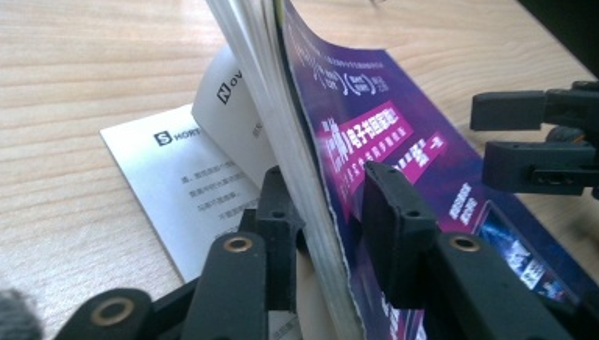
<question>In this picture, how far from the camera is the white printed sheet at [191, 187]?
Options: 138 millimeters | 79 millimeters</question>
<answer>138 millimeters</answer>
<question>I want to know how far the spot at pixel [262, 259] is from the camera.
Options: 128 millimeters | 65 millimeters</question>
<answer>65 millimeters</answer>
<question>Please estimate how far the white printed sheet at [191, 187] lies from the spot at pixel [389, 180].
Options: 83 millimeters | 55 millimeters</question>
<answer>83 millimeters</answer>
<question>Which is at a greater distance from the camera, the spot at pixel [142, 226] or the spot at pixel [242, 8]?
Options: the spot at pixel [242, 8] | the spot at pixel [142, 226]</question>
<answer>the spot at pixel [142, 226]</answer>
<question>How far off is the spot at pixel [510, 109] from whoever took this picture?
Options: 211 millimeters | 413 millimeters</question>
<answer>211 millimeters</answer>
<question>quick q: the spot at pixel [5, 293] under 65 millimeters from the cam?
Options: No | Yes</question>
<answer>No</answer>
<question>Of the spot at pixel [389, 180] and the spot at pixel [148, 150], which sits deeper in the scene?
Options: the spot at pixel [389, 180] | the spot at pixel [148, 150]</question>
<answer>the spot at pixel [148, 150]</answer>
<question>How far is the spot at pixel [142, 226] from the spot at pixel [5, 293]?
Options: 42 millimeters | 10 millimeters | 21 millimeters | 5 millimeters</question>
<answer>42 millimeters</answer>
